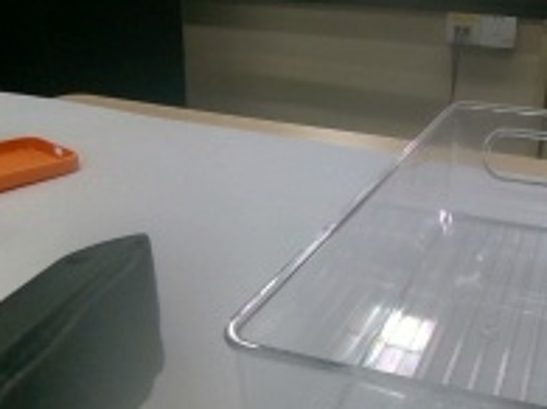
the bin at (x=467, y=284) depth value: 30.0 centimeters
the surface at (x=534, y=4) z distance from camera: 106.6 centimeters
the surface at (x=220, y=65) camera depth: 186.3 centimeters
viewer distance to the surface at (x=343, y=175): 45.3 centimeters
